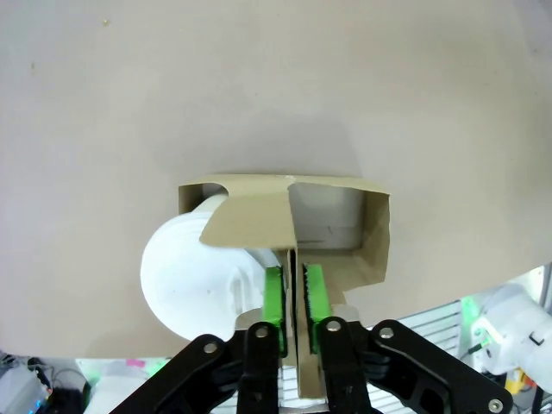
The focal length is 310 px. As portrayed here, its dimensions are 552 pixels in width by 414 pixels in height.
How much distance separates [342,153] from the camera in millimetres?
331

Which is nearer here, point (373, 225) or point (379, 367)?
point (379, 367)

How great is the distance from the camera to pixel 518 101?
31.2cm

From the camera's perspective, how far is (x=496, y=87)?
1.016 feet

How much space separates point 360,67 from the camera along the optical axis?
310mm

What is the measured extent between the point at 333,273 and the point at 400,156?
0.496ft

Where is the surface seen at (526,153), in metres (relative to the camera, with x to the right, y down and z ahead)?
(0.346, -0.080, 0.328)

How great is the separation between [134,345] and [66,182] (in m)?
0.241

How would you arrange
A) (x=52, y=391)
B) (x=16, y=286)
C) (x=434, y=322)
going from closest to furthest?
(x=16, y=286) → (x=434, y=322) → (x=52, y=391)

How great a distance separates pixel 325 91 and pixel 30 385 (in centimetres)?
239.2

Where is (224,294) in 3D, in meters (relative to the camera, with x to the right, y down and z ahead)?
(-0.031, 0.050, 0.182)

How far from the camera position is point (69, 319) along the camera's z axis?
37.8cm

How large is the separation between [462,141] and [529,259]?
23.0 centimetres

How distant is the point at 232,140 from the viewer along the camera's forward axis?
328 millimetres

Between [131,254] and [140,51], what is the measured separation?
24.2 centimetres

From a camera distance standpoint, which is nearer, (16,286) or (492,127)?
(492,127)

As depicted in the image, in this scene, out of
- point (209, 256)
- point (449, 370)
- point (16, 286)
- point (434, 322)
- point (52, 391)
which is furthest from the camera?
point (52, 391)

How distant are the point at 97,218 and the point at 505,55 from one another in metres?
0.574

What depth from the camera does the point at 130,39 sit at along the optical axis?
0.983 ft

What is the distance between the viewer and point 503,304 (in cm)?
52.0

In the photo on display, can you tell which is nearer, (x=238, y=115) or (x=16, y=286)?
(x=238, y=115)

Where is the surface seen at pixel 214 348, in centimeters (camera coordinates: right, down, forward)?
(-2.1, 4.6, 9.8)

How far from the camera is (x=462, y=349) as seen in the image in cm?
57.4
